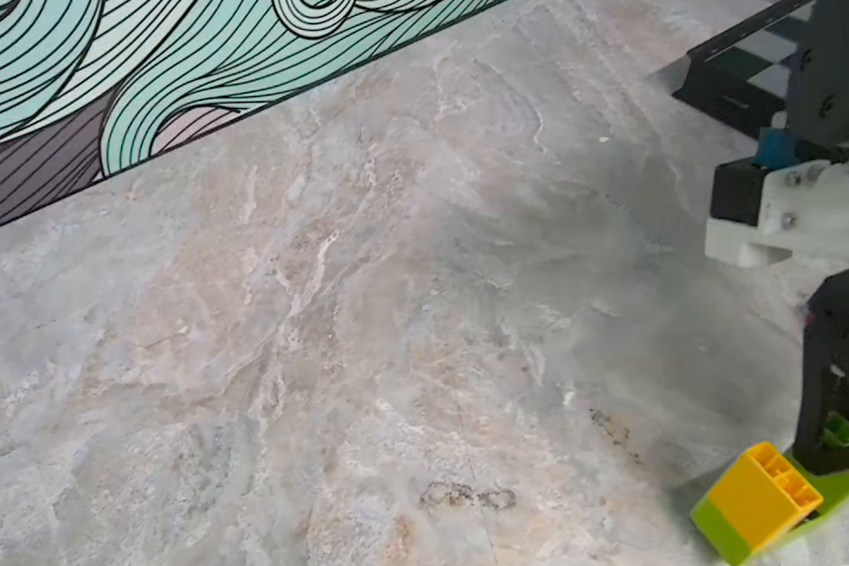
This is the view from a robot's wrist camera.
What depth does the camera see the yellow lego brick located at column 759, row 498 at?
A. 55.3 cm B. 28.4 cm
B.
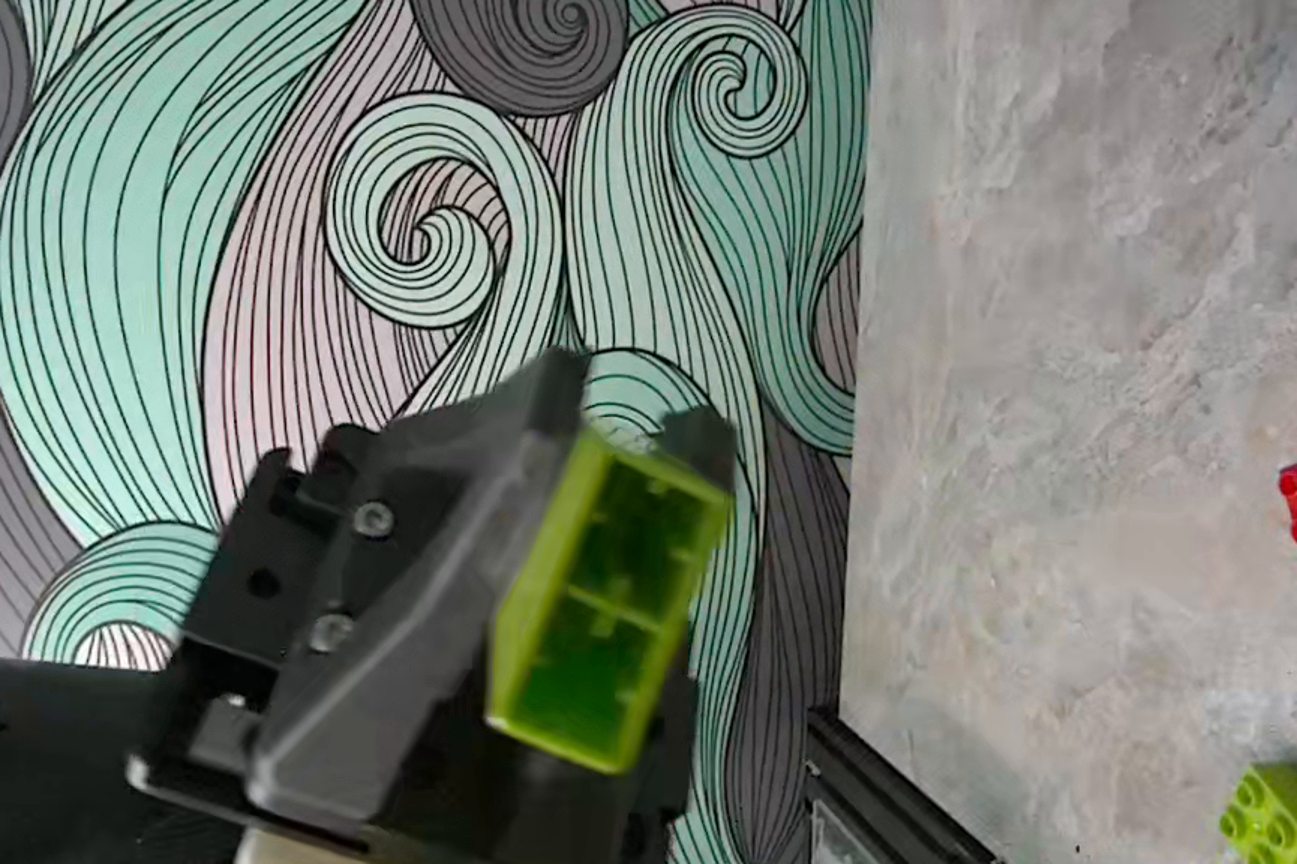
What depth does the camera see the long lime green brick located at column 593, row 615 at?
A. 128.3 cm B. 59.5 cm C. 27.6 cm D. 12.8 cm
D.
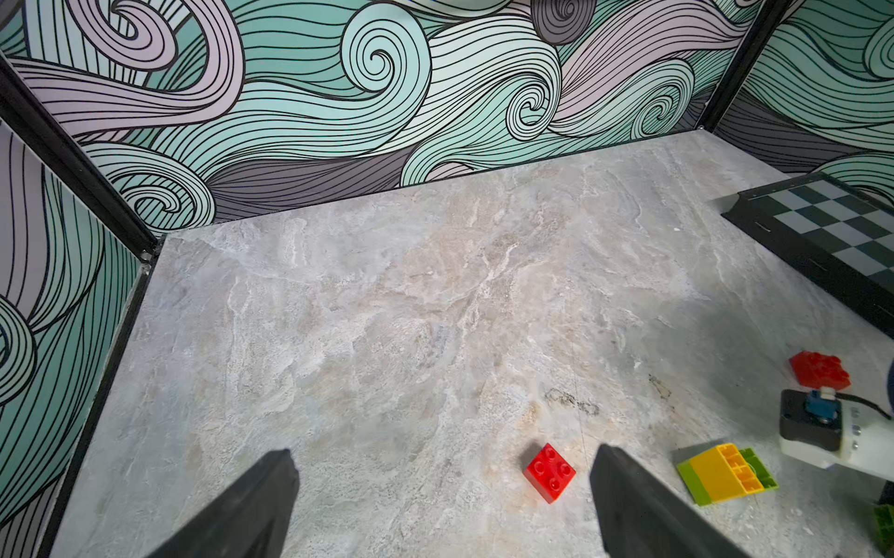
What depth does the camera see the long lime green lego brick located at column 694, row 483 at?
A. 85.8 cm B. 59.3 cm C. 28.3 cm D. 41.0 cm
C.
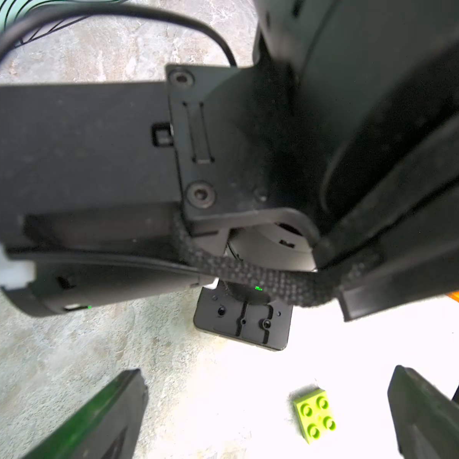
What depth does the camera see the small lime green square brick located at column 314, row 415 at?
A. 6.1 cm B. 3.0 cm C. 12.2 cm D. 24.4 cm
D.
